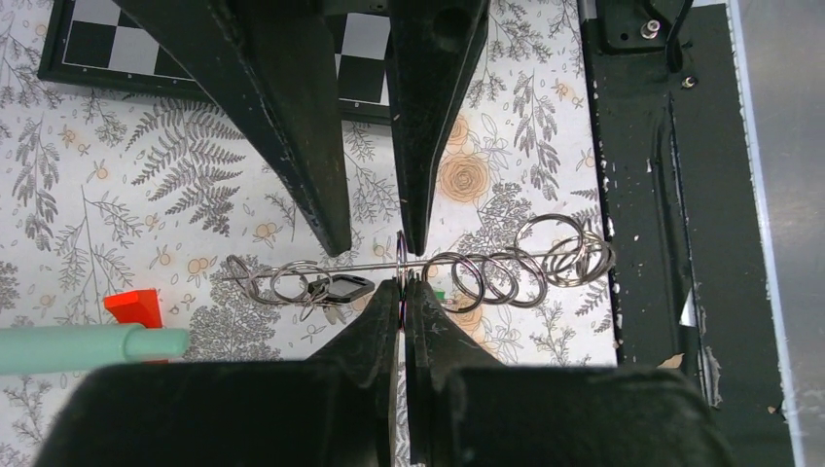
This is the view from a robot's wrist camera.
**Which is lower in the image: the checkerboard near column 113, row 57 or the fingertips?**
the fingertips

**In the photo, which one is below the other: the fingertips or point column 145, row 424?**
point column 145, row 424

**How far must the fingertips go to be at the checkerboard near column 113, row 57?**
roughly 33.1cm

